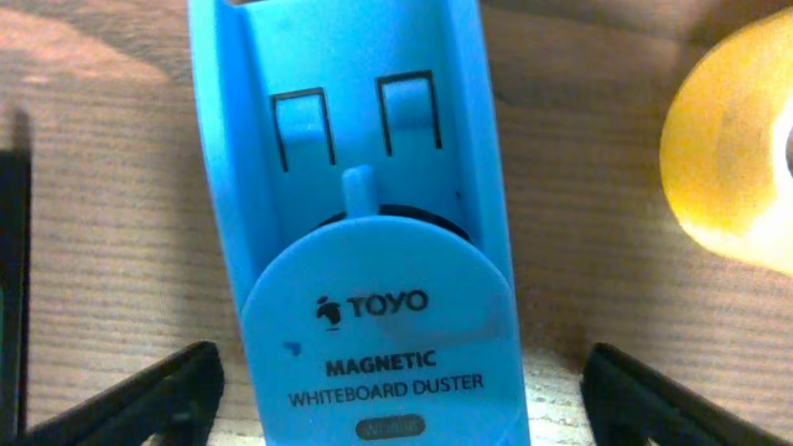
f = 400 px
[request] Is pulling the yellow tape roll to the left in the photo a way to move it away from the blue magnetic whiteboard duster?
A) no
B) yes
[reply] A
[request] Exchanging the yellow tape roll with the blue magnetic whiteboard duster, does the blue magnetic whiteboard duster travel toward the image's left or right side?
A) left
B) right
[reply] B
